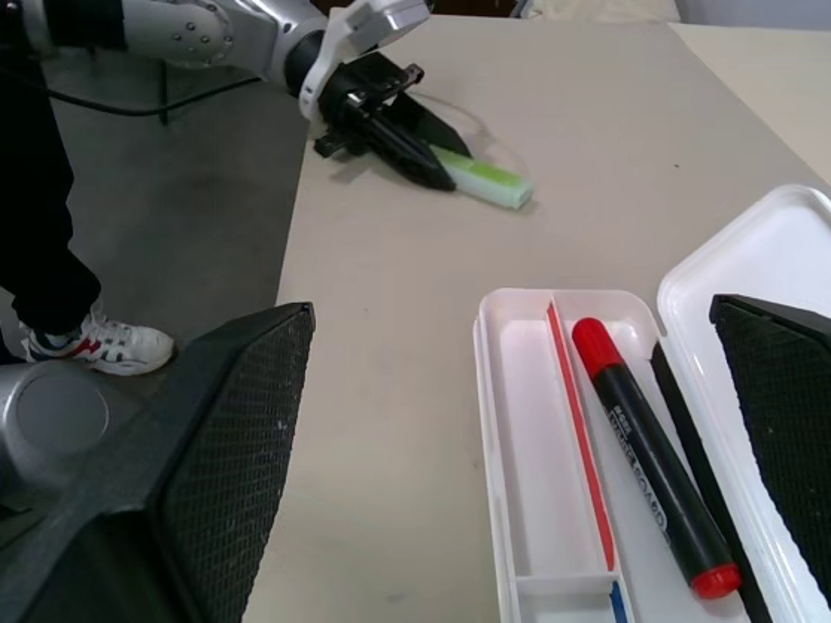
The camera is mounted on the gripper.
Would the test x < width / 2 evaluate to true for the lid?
no
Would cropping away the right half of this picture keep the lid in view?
no
